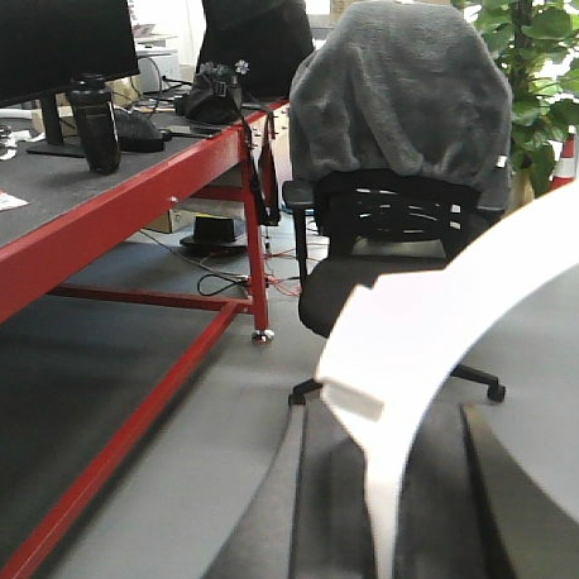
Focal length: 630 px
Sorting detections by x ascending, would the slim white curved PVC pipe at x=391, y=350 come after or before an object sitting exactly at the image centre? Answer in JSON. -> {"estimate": "after"}
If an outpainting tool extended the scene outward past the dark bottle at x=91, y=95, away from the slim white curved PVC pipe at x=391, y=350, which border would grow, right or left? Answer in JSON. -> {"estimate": "left"}
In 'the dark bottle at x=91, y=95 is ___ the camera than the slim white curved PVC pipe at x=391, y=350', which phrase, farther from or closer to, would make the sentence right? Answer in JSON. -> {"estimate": "farther from"}
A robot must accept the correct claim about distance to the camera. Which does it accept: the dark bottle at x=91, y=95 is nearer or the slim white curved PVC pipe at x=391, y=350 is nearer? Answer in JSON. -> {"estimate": "the slim white curved PVC pipe is nearer"}
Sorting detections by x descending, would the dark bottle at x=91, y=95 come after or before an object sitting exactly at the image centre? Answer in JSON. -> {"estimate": "after"}
